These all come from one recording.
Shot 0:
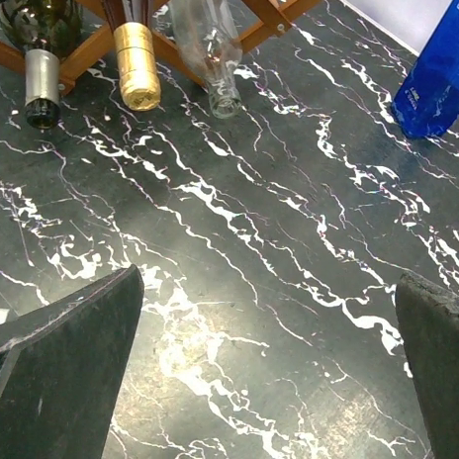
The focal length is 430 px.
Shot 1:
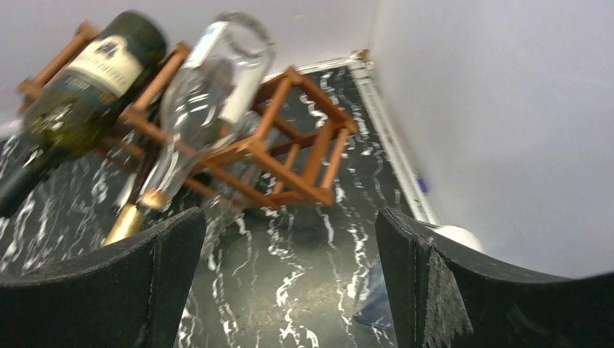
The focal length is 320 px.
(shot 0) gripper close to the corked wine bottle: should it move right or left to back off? right
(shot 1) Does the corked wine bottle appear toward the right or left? left
